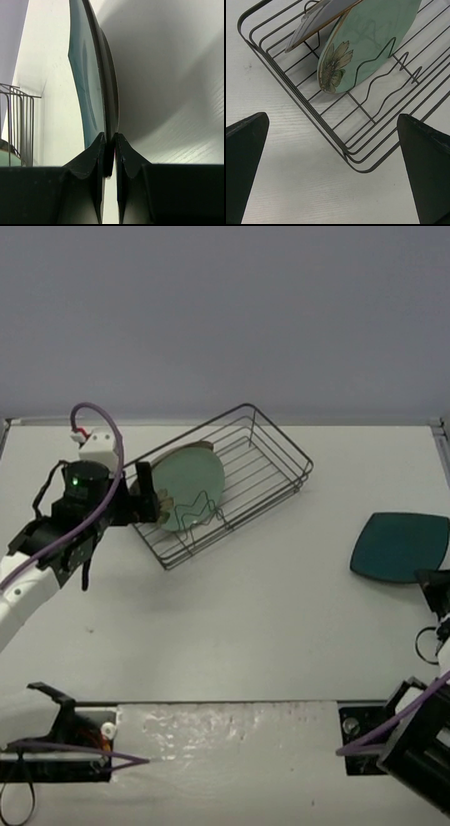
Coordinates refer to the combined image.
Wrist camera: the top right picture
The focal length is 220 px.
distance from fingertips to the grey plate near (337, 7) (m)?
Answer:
0.125 m
